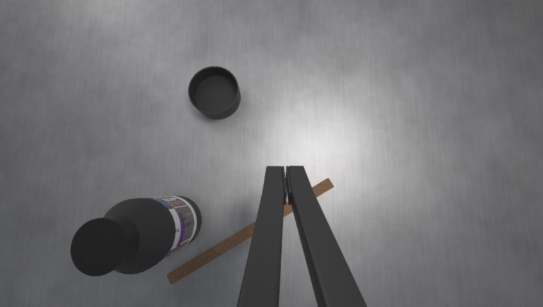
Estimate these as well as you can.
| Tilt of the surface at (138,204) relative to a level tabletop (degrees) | 61 |
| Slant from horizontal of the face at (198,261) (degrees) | 1 |
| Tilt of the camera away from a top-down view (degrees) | 9 |
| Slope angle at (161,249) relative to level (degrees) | 61 |
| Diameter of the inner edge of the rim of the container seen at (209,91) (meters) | 0.046 |
